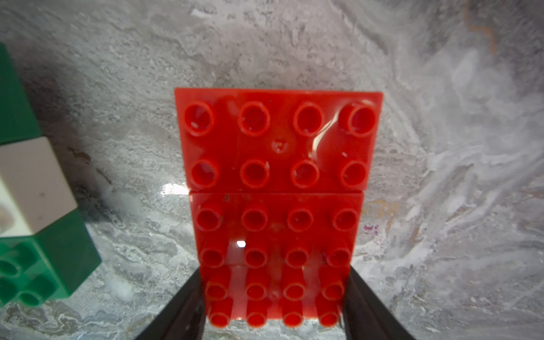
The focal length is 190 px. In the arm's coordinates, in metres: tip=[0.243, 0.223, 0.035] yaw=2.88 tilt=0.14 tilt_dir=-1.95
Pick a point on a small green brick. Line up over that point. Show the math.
Small green brick: at (48, 261)
Spot straight below the gripper: (273, 275)
Gap right in the picture ≈ -0.092 m
Gap up in the picture ≈ 0.019 m
Picture right, in the arm's axes = (cos(yaw), sin(yaw)) = (cos(2.88), sin(2.88)) = (-0.966, 0.259)
Picture up, in the arm's axes = (-sin(yaw), cos(yaw)) = (-0.259, -0.966)
Move = gap right * picture right + gap up * picture up = -0.092 * (-0.966, 0.259) + 0.019 * (-0.259, -0.966) = (0.084, -0.042) m
Target = tip + move = (0.243, 0.223) + (0.084, -0.042) = (0.327, 0.181) m
Distance to move = sqrt(0.084^2 + (-0.042)^2) = 0.094 m
Lined up already (within 0.02 m)? 0.094 >= 0.02, so no
